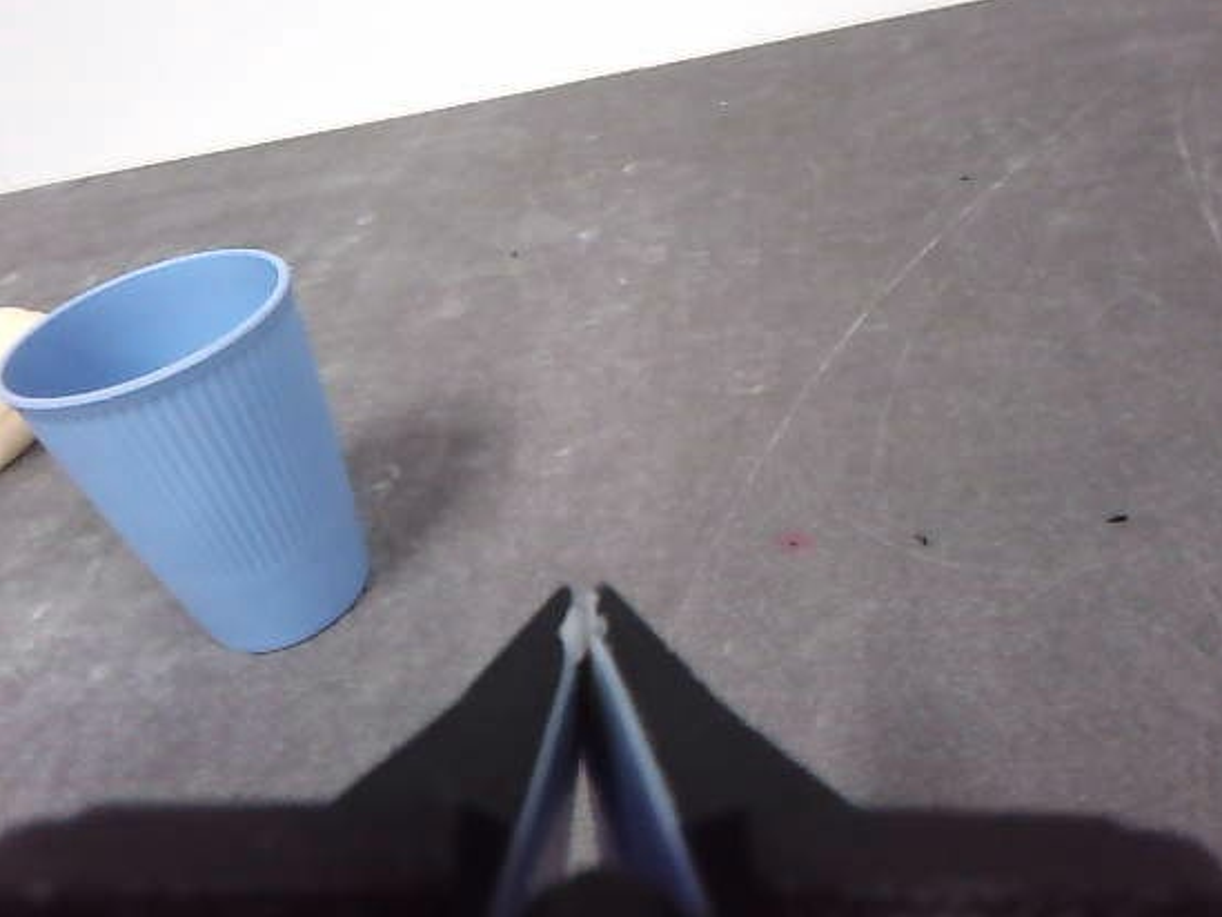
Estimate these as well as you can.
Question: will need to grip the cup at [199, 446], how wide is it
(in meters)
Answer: 0.073 m.

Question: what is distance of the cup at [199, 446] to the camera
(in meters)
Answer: 0.267 m.

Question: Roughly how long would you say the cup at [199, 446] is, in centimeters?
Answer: 12.4 cm.

